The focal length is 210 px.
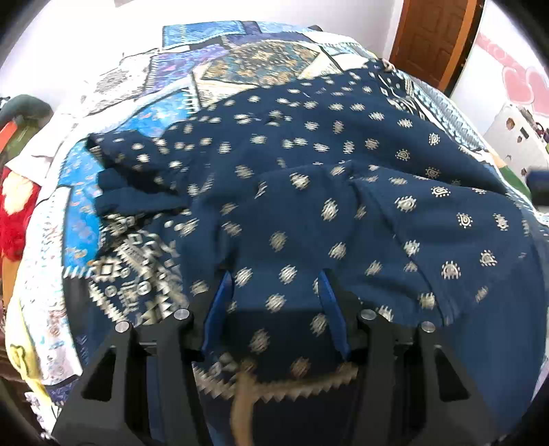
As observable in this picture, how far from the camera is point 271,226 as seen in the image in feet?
0.40

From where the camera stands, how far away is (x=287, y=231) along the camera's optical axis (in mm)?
120

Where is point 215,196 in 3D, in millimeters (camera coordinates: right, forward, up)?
(-38, 131, 15)

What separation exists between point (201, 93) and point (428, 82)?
6.822 feet

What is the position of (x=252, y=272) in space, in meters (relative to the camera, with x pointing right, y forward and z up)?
(-0.013, 0.117, -0.030)

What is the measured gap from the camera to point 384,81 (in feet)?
0.71

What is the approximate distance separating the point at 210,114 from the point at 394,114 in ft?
0.60

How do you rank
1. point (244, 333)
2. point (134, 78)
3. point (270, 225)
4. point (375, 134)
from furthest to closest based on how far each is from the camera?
point (134, 78) → point (375, 134) → point (270, 225) → point (244, 333)

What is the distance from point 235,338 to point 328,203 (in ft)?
0.30

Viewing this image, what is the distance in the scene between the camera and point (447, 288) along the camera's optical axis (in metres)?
0.08

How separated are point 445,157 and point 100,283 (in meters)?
0.34

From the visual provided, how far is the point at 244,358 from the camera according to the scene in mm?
99

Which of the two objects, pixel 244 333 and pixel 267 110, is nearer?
pixel 244 333

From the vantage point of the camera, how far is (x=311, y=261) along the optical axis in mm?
115

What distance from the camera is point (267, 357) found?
0.10 meters

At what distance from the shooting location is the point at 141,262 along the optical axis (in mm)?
186

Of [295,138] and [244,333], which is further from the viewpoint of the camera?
[295,138]

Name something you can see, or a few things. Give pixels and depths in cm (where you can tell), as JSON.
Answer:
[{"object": "navy printed garment", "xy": [308, 206], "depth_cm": 12.1}, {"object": "zigzag cream hem", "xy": [308, 386]}, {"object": "wooden door", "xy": [435, 38]}, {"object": "patchwork bedspread", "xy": [240, 65], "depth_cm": 26.8}]
